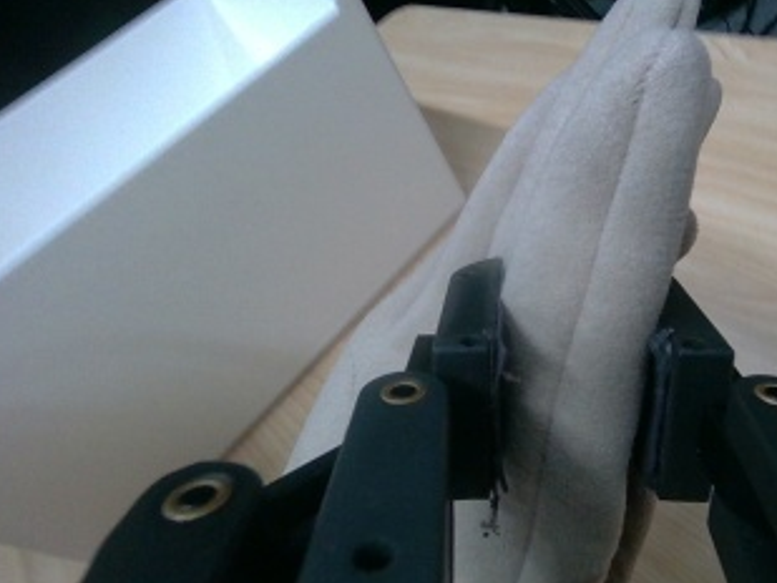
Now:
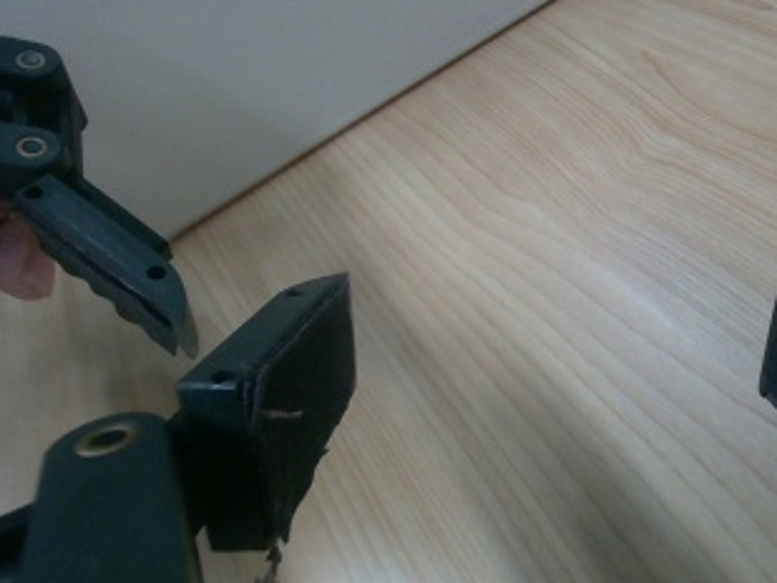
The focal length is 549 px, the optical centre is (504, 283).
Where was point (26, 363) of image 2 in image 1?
out of view
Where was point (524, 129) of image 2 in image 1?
hidden
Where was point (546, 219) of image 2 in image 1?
hidden
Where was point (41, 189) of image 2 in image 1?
moved
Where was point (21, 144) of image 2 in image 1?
moved
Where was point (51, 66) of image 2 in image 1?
moved
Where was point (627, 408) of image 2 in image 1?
out of view
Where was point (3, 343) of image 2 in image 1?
out of view
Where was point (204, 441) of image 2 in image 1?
on the gripper
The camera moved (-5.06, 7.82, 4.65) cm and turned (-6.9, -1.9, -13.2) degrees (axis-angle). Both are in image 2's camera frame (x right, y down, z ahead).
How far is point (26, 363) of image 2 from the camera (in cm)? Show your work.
Match in image 1: out of view, so can't triangulate
Depth ≈ 22.0 cm
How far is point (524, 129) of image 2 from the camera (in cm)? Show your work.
Match in image 1: hidden, so can't triangulate
Depth ≈ 24.1 cm
